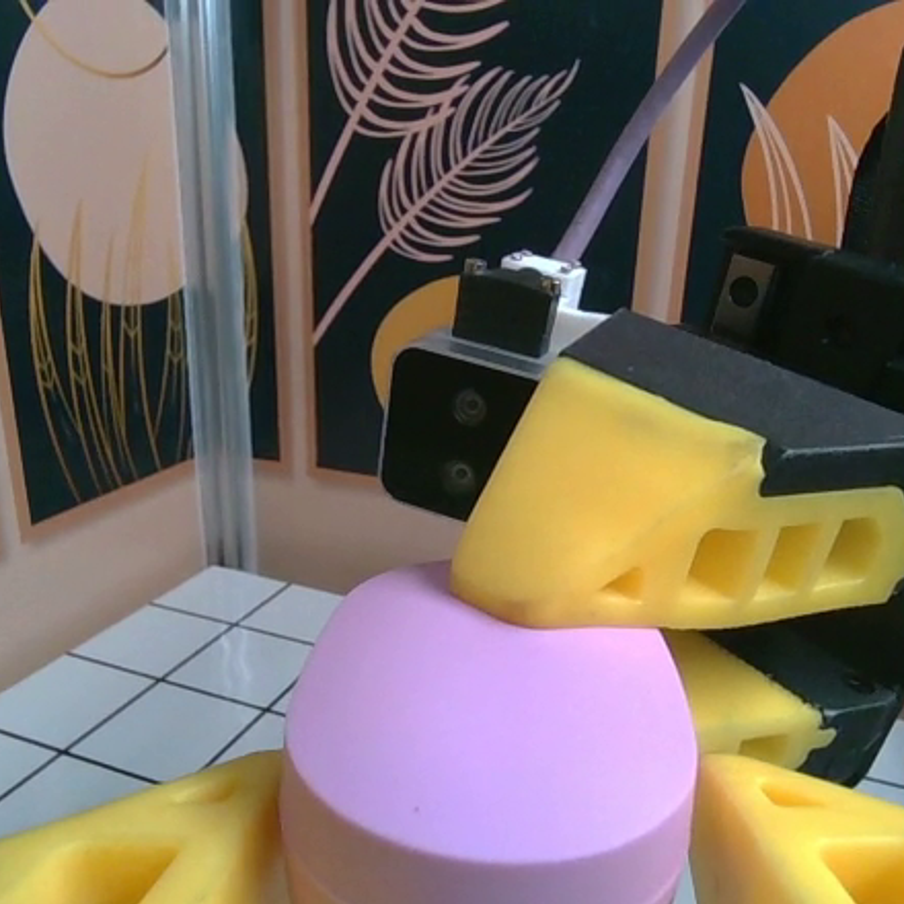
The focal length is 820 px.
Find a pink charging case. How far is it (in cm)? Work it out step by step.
Pixel: (487, 785)
Endpoints: (284, 775), (695, 775)
Size in pixels = 695 - 284 = 411 px
True size ≈ 3.6 cm
Depth = focal length · true size / size in pixels = 820 · 3.6 / 411 = 7.2 cm
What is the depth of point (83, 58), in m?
0.633
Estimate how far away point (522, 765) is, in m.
0.069
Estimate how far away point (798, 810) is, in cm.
7.3
